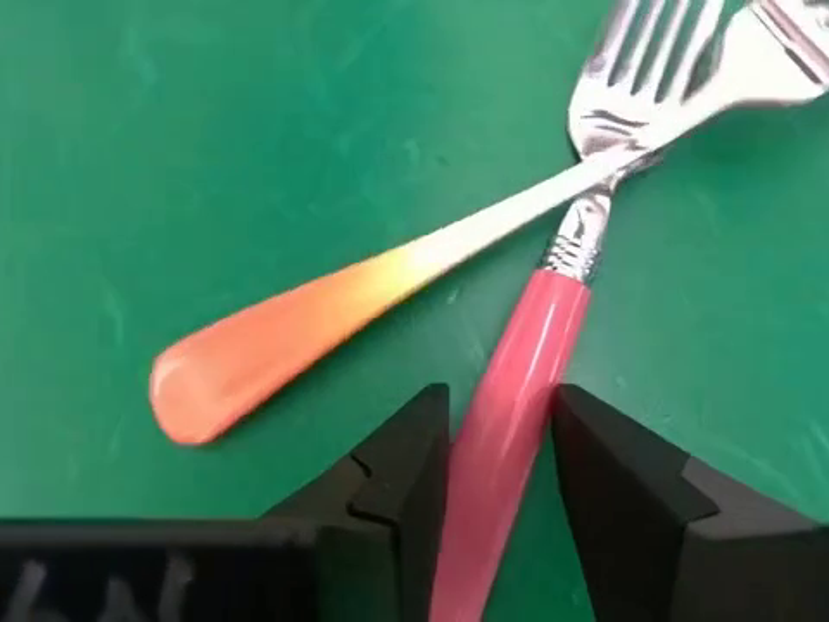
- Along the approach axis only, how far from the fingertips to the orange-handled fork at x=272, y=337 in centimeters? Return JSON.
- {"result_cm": 0.6}
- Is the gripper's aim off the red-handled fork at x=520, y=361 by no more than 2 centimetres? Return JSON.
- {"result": true}
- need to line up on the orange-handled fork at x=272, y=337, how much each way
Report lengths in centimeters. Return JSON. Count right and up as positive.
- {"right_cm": -4.5, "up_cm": 1.2}
